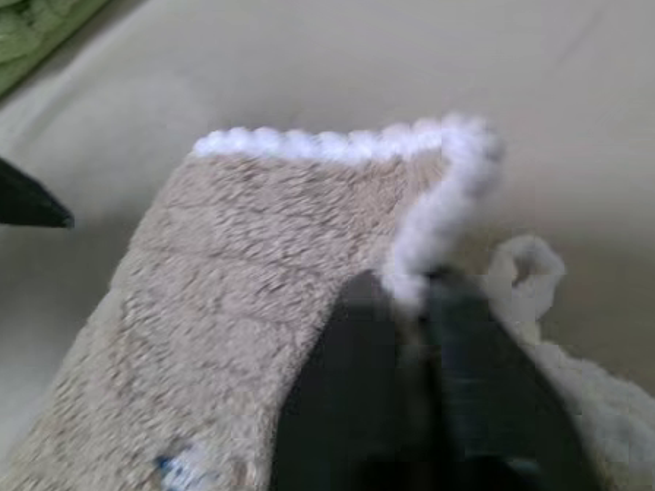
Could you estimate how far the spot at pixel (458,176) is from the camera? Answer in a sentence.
Seen from the camera, the spot at pixel (458,176) lies at a depth of 0.098 m.

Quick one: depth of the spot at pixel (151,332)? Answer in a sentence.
In this image, the depth of the spot at pixel (151,332) is roughly 0.122 m.

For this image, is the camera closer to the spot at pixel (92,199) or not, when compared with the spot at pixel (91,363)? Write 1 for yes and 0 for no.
0

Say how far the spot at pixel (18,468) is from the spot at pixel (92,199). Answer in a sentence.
distance from the spot at pixel (18,468) to the spot at pixel (92,199) is roughly 0.145 m

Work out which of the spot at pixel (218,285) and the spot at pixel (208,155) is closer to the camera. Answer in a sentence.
In the depth comparison of the spot at pixel (218,285) and the spot at pixel (208,155), the closer one is the spot at pixel (218,285).

